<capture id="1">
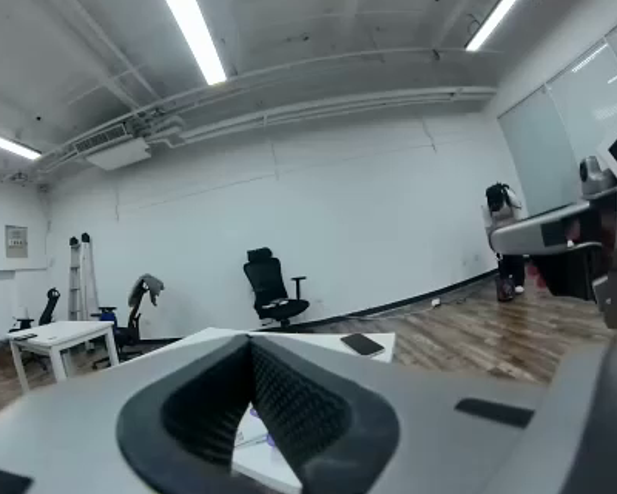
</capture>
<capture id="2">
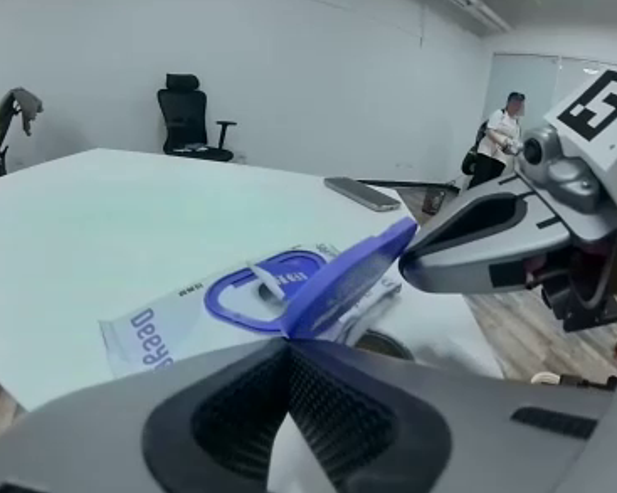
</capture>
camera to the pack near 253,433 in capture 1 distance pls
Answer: around 0.38 m
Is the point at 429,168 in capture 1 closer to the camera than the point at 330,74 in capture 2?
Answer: no
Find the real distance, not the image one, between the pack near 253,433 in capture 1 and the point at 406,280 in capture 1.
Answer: around 3.29 m
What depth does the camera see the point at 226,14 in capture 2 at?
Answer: around 1.81 m
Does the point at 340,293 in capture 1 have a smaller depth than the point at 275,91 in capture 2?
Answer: no
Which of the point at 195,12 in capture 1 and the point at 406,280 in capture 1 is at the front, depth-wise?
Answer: the point at 195,12 in capture 1
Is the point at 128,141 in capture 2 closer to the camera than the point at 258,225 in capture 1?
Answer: yes
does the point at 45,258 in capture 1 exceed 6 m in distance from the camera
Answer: no
